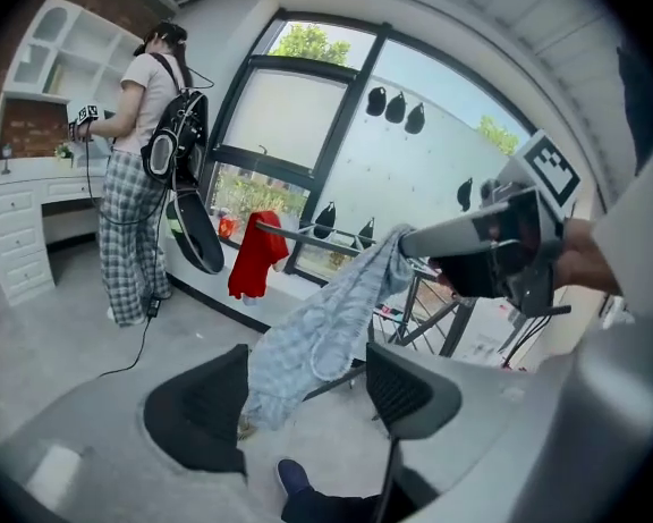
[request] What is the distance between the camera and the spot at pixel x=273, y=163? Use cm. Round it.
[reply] roughly 104 cm
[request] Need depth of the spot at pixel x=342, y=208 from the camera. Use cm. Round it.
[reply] roughly 118 cm
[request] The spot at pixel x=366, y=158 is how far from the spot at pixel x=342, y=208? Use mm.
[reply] roughly 389 mm
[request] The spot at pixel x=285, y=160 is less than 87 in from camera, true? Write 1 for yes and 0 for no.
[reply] 1
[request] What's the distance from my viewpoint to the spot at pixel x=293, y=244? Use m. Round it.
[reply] roughly 0.76 m
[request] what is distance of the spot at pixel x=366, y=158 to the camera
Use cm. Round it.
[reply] roughly 107 cm
